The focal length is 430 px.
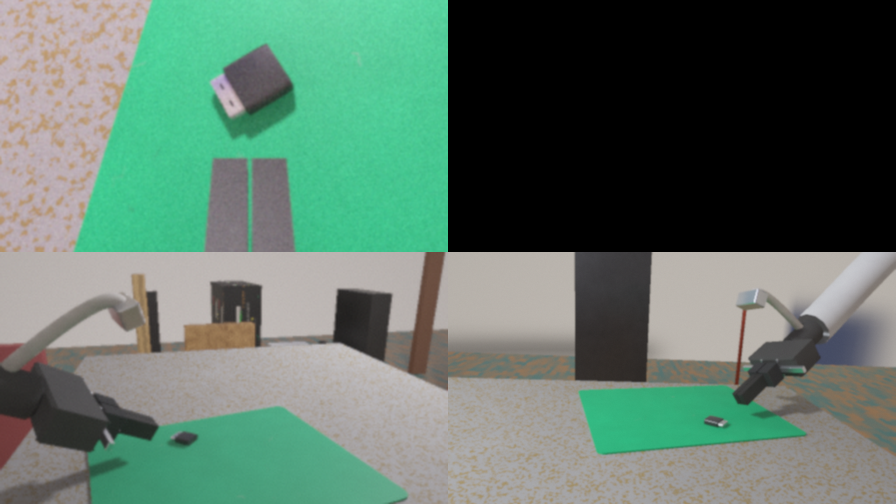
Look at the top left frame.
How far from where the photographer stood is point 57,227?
0.191 meters

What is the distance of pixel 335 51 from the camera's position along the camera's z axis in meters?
0.178

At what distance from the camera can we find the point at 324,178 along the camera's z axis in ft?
0.537

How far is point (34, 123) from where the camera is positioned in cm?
21.0

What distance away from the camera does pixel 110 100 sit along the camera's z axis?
0.203 m

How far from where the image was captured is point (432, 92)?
16.2 cm

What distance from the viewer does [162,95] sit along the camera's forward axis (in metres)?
0.193

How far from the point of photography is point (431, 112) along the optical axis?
0.525ft
